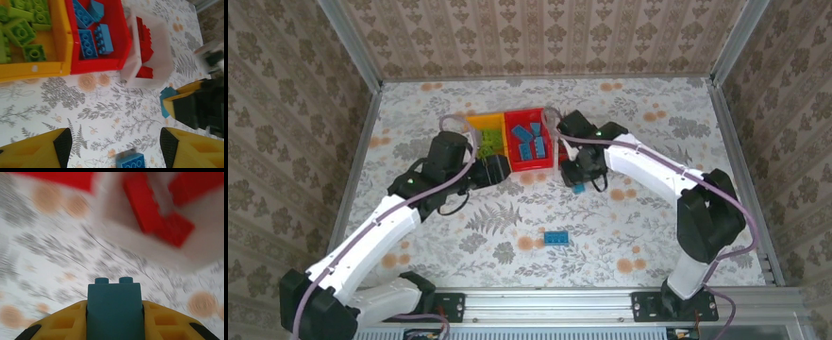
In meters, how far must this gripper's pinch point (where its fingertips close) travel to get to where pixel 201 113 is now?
0.17

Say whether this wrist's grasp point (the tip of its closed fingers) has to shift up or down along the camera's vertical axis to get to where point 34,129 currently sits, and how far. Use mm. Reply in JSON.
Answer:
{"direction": "down", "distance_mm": 42}

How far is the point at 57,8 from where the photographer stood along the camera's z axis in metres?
0.22

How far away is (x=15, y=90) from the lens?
0.730 feet

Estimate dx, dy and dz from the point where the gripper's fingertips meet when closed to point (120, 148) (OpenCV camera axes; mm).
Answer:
(14, 110, 211)

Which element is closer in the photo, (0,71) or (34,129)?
(0,71)

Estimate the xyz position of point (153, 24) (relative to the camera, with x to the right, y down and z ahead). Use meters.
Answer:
(0.109, -0.160, 0.363)

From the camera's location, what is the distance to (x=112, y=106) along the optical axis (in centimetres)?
31.5

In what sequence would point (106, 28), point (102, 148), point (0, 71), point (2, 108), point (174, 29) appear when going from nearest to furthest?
point (0, 71), point (2, 108), point (102, 148), point (106, 28), point (174, 29)

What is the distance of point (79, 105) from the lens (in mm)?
274

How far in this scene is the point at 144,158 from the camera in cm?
33.5

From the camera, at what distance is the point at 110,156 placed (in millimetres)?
289

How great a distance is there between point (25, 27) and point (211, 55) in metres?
0.28

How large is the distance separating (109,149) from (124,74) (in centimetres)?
16.7

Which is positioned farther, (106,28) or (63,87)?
(106,28)

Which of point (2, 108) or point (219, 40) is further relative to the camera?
point (2, 108)

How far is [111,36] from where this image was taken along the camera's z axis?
1.024ft

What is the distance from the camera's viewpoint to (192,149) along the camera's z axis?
0.203 feet

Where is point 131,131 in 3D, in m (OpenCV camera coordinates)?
(0.044, 0.114, 0.330)

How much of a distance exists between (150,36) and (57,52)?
26.6cm

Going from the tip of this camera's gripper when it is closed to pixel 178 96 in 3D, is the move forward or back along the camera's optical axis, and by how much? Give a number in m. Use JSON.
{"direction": "forward", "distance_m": 0.133}

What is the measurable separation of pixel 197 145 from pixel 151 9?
0.51 meters

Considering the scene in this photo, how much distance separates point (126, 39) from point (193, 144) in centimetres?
24.2

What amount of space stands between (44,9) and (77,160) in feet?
0.95

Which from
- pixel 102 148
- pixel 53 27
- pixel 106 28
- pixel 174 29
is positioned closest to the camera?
pixel 53 27

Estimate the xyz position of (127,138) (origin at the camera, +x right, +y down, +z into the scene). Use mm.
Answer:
(33, 127, 320)

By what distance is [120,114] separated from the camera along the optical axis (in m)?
0.32
